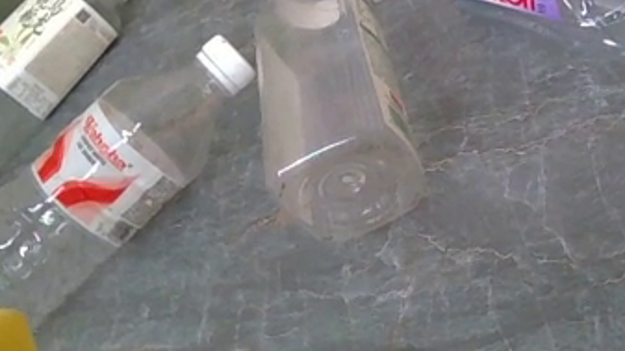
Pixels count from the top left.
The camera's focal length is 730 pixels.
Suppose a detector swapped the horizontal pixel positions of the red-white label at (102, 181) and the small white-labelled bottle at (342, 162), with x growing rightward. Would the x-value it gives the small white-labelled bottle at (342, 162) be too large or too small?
too small
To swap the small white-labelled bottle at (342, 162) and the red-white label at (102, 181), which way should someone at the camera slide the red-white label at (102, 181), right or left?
right
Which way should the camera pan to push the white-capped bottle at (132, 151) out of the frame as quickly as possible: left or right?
right
